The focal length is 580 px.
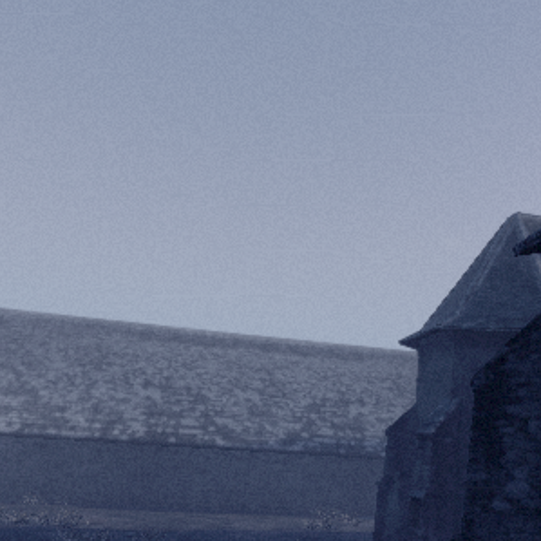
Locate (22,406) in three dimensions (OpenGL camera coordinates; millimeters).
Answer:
(-10938, -6307, -26286)

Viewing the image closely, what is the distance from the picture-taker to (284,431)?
88.6 feet

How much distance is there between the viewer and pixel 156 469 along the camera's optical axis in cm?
2521

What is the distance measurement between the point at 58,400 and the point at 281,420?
10.3 m

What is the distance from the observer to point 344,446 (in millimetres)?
26624

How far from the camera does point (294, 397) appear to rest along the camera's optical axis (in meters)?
29.5

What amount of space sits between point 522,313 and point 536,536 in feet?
30.5

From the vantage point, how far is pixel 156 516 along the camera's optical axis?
22.3 m

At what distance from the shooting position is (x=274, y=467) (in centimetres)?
2580

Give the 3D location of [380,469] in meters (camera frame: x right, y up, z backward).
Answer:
(5.37, -9.72, -26.32)

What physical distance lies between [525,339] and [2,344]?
2728 centimetres

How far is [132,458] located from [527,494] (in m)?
20.3

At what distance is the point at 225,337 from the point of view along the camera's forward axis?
110 ft

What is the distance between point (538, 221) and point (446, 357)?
20.2 feet

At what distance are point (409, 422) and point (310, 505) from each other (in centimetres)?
909

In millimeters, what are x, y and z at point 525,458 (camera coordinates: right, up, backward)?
(4087, -3019, -8510)

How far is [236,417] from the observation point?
2751 centimetres

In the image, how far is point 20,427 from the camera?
82.4ft
